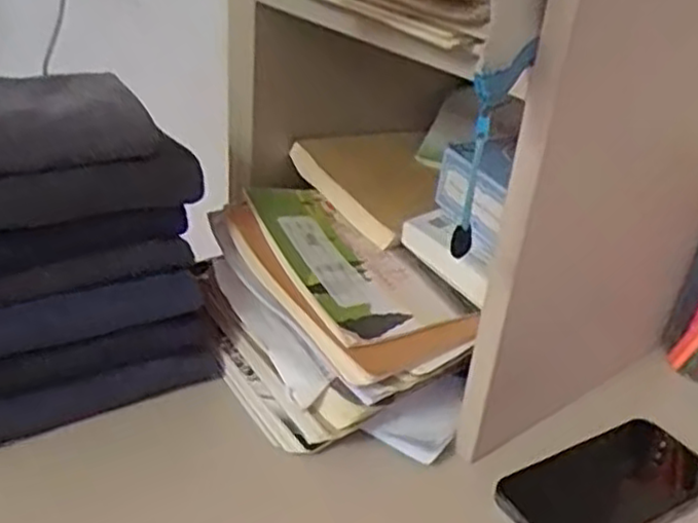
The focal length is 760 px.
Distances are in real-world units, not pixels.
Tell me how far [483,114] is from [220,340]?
0.911 ft

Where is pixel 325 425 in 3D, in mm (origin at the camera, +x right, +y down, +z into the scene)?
(-16, 109, 497)

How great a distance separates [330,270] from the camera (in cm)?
53.2

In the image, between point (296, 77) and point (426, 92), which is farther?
point (426, 92)

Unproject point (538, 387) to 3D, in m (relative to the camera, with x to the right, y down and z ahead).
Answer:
(0.162, 0.109, 0.646)

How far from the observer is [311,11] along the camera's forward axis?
0.565 meters

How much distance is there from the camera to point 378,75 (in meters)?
0.618

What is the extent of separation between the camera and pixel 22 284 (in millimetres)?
458

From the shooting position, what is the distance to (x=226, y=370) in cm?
55.6

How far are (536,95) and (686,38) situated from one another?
7.68 inches

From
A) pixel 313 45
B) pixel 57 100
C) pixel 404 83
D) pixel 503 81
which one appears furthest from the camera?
pixel 404 83

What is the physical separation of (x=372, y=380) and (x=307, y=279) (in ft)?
0.292

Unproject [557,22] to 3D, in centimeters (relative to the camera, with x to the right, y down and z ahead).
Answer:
(9.9, -11.4, 37.0)

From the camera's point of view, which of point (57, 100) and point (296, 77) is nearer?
point (57, 100)

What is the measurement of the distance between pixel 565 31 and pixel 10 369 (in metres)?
0.375

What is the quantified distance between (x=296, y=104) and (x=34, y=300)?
0.253 m

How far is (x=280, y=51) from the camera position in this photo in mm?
534

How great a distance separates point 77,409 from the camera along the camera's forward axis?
499mm

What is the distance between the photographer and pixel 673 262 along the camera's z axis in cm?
63.0

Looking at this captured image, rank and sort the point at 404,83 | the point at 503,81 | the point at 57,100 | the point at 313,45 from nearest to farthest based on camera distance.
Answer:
the point at 503,81 < the point at 57,100 < the point at 313,45 < the point at 404,83

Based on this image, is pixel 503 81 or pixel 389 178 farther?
pixel 389 178

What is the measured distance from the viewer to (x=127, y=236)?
48.8 cm

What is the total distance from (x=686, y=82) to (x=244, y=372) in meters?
0.378
